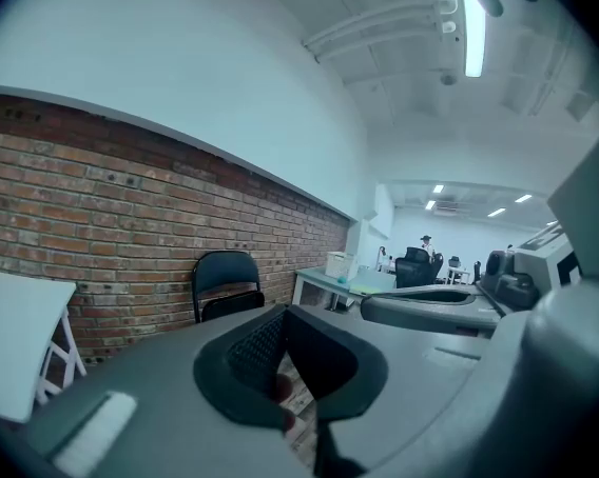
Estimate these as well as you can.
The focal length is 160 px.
[request] How far away does the surface at (174, 271) sit from the point where this was shot?
[reply] Around 638 mm.
[request] How far away does the surface at (295, 294) sit from the point where this was shot?
[reply] Around 1461 mm.
[request] How far away does the surface at (176, 269) sit from the point where this was shot?
[reply] Around 646 mm.
[request] How far away does the surface at (159, 292) sit from the point where this was shot?
[reply] Around 584 mm.
